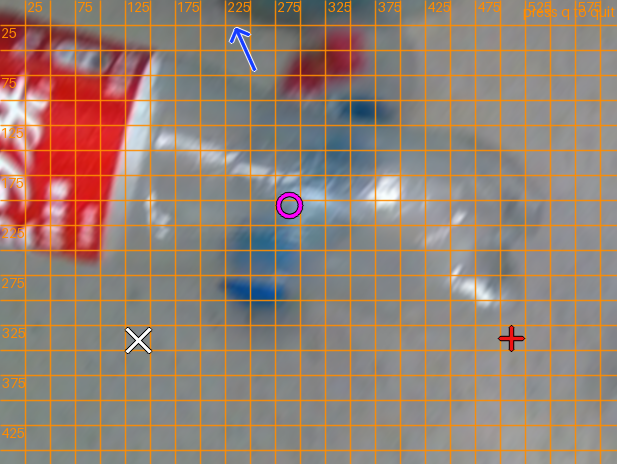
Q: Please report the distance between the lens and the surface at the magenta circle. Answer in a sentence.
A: That's 23.1 centimeters.
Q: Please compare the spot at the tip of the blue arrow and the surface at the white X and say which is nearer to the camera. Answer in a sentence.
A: The surface at the white X is nearer.
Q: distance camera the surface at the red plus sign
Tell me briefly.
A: 37.2 centimeters or so.
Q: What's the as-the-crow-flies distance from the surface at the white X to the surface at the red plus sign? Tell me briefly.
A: Around 17.1 centimeters.
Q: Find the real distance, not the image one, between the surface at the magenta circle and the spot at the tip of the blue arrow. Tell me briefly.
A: About 33.4 centimeters apart.
